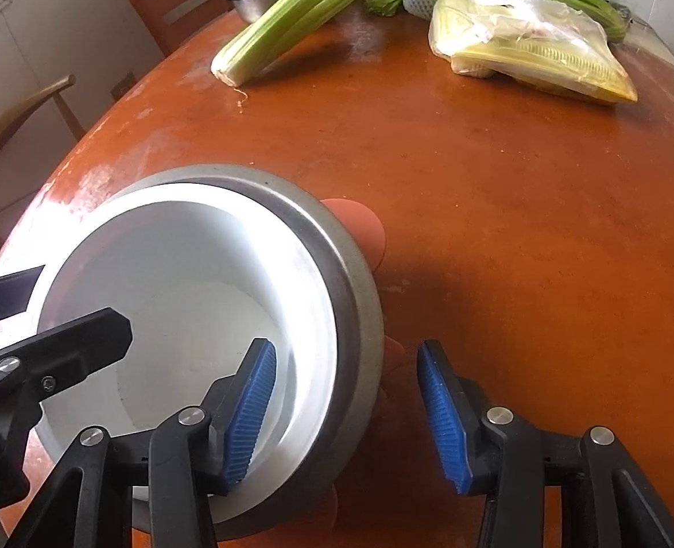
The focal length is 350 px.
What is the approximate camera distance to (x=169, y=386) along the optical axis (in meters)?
0.13

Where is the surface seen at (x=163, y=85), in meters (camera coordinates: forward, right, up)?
(0.341, -0.209, 0.219)

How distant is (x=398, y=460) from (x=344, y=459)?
0.223ft

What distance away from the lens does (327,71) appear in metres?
0.30

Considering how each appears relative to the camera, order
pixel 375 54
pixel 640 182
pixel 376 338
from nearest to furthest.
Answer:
pixel 376 338
pixel 640 182
pixel 375 54

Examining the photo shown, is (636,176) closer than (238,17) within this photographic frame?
Yes

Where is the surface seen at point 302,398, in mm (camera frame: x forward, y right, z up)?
(88, -9, -32)

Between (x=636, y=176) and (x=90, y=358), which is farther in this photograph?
(x=636, y=176)

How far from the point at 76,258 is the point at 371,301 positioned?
10.7 centimetres

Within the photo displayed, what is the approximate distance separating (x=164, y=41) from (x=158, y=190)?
981mm

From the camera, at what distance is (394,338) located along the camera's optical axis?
0.17m

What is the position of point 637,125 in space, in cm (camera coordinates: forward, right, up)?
(24.0, 30.7, 14.8)

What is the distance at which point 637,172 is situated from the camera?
0.21m

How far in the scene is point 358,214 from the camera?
161 millimetres

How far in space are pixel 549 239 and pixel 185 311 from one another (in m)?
0.20

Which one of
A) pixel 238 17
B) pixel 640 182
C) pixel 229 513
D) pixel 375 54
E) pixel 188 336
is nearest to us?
pixel 229 513

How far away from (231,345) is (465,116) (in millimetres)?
241

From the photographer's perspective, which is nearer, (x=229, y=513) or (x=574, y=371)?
(x=229, y=513)

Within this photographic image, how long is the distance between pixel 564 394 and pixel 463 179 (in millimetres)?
148

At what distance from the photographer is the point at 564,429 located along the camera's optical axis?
0.14m

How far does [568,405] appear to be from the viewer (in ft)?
0.47

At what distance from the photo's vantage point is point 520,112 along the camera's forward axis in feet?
0.82

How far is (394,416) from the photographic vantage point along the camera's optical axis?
153mm
